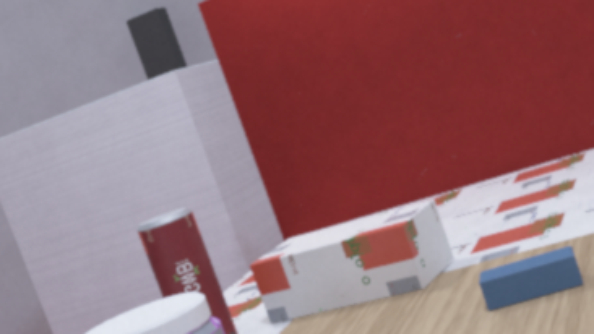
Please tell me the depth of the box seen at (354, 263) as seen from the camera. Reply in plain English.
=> 916 mm from the camera.
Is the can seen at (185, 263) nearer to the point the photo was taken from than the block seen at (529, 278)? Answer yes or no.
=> No.
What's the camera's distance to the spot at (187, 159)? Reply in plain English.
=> 2007 mm from the camera.
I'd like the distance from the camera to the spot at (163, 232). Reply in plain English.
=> Estimated at 909 mm.
